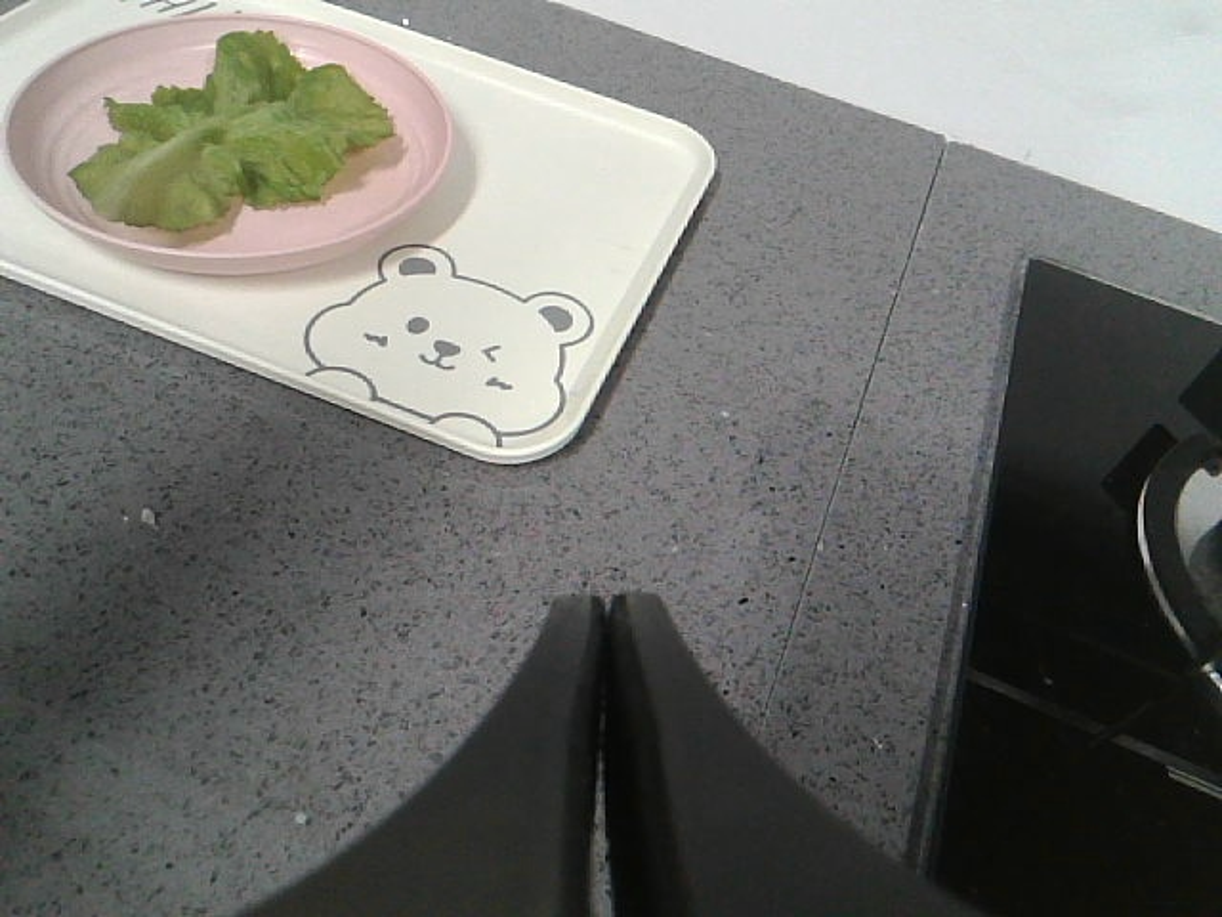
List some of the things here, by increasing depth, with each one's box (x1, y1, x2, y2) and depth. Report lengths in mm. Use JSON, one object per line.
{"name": "black stove", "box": [934, 262, 1222, 917], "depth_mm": 328}
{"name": "white bear tray", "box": [0, 0, 714, 462], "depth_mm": 426}
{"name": "green lettuce", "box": [69, 31, 393, 231], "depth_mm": 447}
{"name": "pink plate", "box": [6, 13, 453, 275], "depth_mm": 451}

